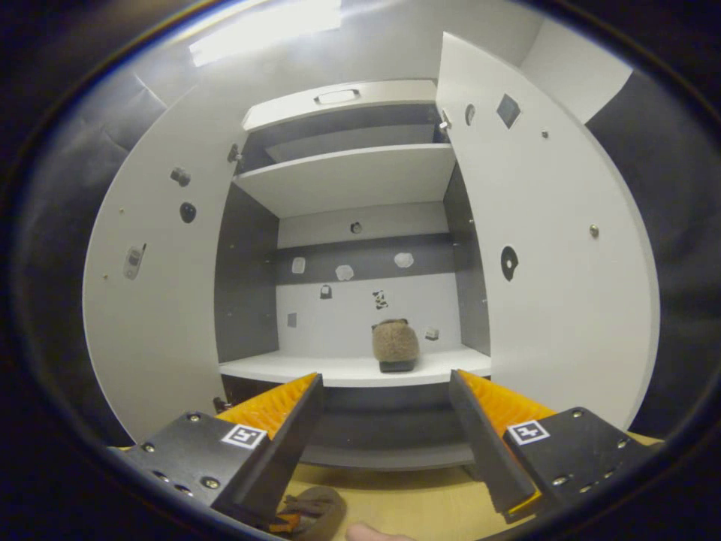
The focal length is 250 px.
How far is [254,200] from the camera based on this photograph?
570mm

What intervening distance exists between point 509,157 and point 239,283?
548mm

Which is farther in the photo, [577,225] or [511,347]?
[511,347]

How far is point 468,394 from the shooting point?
0.327 feet

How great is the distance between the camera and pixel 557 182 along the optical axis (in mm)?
122

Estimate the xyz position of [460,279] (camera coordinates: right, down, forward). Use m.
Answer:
(0.239, 0.025, 0.535)

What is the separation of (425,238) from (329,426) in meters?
0.60

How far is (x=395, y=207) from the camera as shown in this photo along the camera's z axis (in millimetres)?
663

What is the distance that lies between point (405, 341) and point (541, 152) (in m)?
0.32

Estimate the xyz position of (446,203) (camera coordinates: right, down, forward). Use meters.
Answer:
(0.228, -0.208, 0.593)

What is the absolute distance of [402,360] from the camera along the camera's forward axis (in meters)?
0.34

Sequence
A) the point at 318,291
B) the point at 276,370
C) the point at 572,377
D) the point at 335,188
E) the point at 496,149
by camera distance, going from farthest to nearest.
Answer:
the point at 318,291, the point at 335,188, the point at 276,370, the point at 496,149, the point at 572,377

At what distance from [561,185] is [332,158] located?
1.379ft

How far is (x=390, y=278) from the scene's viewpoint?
624mm

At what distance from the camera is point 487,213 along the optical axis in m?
0.27

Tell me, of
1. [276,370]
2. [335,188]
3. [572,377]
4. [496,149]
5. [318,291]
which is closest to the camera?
[572,377]

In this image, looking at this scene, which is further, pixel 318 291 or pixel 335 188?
pixel 318 291

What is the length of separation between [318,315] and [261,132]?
0.58 metres

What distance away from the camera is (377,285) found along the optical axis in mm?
627

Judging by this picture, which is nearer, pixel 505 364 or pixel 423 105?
pixel 505 364

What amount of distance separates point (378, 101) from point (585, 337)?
0.59m

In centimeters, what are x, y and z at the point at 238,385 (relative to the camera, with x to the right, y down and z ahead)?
(-25.7, 26.1, 39.2)

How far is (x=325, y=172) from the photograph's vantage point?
48.4 centimetres
